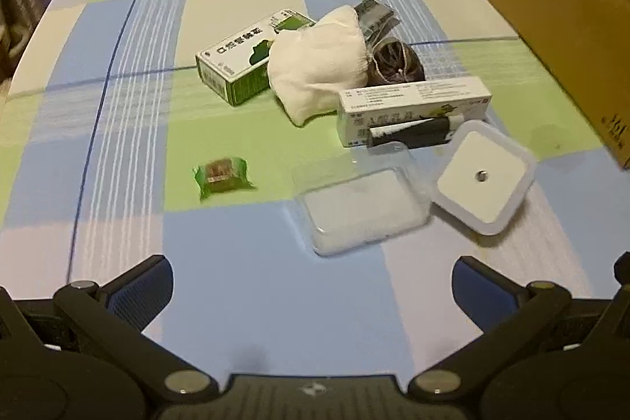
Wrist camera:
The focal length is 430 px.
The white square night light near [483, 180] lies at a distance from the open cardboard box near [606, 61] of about 19.1 centimetres.
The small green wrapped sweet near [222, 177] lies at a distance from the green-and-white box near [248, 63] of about 11.4 centimetres.
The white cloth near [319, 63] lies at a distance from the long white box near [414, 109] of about 8.5 centimetres.
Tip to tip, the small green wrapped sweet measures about 3.8 centimetres.
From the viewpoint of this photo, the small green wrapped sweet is 30.4 centimetres away.
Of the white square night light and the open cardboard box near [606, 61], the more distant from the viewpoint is the open cardboard box.
